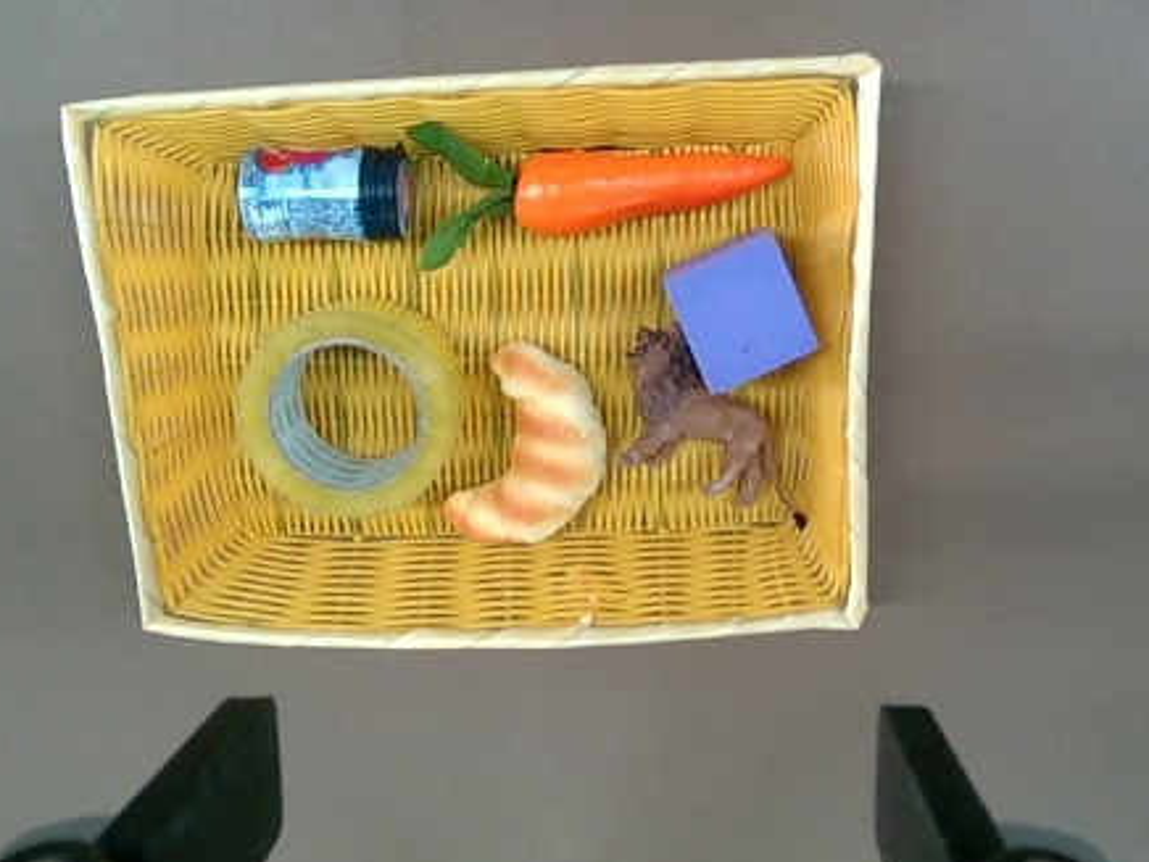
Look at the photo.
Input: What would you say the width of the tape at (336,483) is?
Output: Width-wise, the tape at (336,483) comes in at 11.3 cm.
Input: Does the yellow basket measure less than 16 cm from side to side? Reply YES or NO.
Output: NO
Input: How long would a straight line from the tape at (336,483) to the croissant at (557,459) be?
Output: Measured in 3D, the distance from the tape at (336,483) to the croissant at (557,459) is 11.9 cm.
